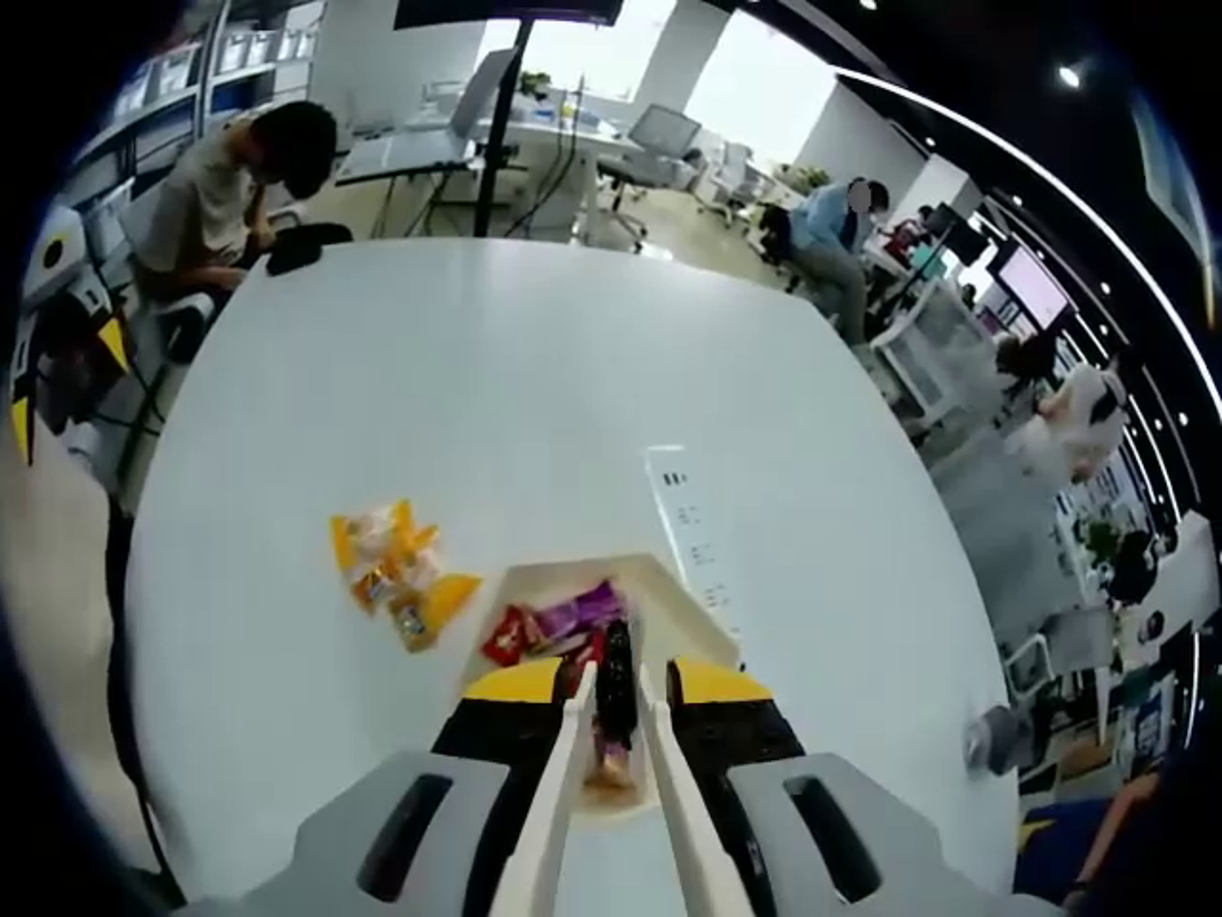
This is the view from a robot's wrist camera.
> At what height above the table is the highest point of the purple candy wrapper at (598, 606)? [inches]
1.0 inches.
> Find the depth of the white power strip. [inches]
14.9 inches.
